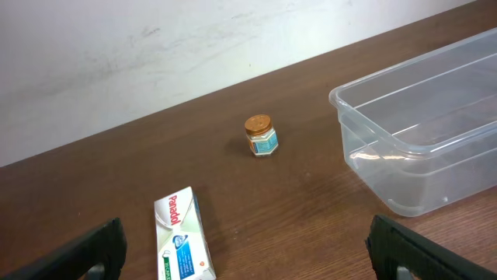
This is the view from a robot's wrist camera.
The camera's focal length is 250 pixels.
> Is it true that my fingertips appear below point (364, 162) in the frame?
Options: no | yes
yes
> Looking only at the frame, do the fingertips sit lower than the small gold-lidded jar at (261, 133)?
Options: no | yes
yes
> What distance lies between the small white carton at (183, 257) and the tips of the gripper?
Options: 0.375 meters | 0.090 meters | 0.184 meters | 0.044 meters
0.184 meters
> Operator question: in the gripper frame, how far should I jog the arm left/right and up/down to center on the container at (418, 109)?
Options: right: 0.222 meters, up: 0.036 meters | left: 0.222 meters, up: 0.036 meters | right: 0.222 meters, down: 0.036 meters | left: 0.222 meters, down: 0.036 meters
right: 0.222 meters, down: 0.036 meters
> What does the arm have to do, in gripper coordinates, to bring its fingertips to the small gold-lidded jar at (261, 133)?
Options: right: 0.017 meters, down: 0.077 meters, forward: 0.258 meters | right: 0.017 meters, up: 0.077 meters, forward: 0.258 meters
right: 0.017 meters, down: 0.077 meters, forward: 0.258 meters
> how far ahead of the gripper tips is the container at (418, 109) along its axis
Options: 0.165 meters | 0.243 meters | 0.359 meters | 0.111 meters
0.243 meters
